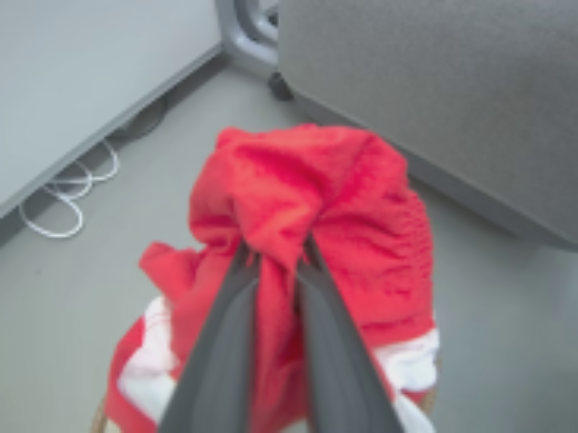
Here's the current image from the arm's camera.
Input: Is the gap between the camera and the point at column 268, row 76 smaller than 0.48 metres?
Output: no
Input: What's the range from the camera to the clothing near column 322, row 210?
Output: 0.091 metres
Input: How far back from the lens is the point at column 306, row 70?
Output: 0.437 metres
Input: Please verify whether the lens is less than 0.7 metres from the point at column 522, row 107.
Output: yes
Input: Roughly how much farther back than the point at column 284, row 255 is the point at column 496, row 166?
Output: 0.265 metres
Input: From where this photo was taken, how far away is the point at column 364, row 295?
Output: 0.095 metres
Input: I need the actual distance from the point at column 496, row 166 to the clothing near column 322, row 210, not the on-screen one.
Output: 0.345 metres
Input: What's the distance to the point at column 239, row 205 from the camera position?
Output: 0.082 metres
